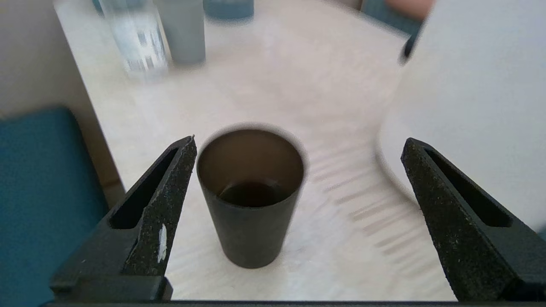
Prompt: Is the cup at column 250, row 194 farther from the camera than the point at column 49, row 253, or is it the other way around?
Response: the point at column 49, row 253

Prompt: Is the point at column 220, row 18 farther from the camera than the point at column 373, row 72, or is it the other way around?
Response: the point at column 220, row 18

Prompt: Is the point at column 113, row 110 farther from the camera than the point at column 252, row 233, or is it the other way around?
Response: the point at column 113, row 110

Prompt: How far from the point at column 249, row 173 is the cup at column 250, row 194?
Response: 1.8 centimeters

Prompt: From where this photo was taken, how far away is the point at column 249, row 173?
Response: 24.6 centimeters

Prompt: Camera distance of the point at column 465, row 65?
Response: 22.4 centimeters

